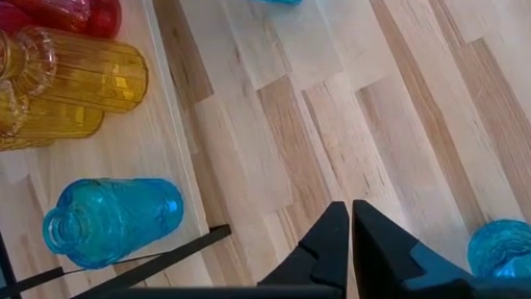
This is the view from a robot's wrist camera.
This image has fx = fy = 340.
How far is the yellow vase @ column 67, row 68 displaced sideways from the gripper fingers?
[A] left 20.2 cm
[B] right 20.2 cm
[A]
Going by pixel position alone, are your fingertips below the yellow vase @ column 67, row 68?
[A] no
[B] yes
[B]
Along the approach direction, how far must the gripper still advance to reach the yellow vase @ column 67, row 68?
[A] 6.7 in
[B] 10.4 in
[A]
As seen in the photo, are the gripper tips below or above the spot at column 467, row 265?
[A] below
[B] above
[B]
